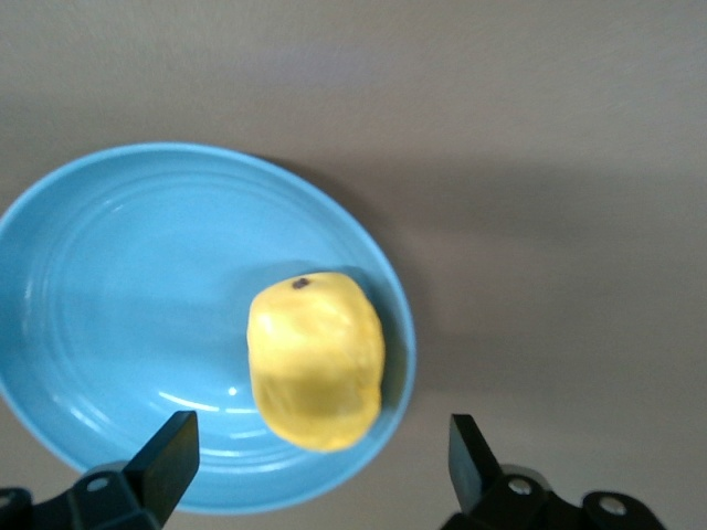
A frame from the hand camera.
### Is the distance from the camera to the surface at (315, 60) greater than the distance to the surface at (292, 506)? Format: JSON
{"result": false}

### How much depth separates the surface at (337, 345) from the surface at (148, 433)? In m, please. Format: JSON
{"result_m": 0.064}

### What's the depth of the surface at (149, 318) in this frame? In m, please. Format: JSON
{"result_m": 0.210}

### For this photo, is the surface at (425, 231) or the surface at (370, 511) closer to the camera? Format: JSON
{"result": "surface at (425, 231)"}

### What is the direct line distance between the surface at (370, 511) and the surface at (292, 506)? In m, please. Format: JSON
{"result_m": 0.048}

